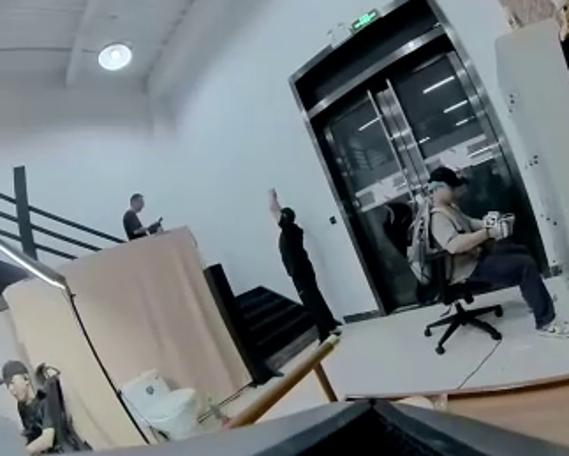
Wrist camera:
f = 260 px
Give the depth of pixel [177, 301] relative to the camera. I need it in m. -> About 2.64 m
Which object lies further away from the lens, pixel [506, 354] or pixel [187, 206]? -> Pixel [187, 206]
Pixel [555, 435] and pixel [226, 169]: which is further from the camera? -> Pixel [226, 169]
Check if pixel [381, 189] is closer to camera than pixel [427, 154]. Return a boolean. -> False
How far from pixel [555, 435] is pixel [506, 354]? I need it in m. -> About 1.43 m
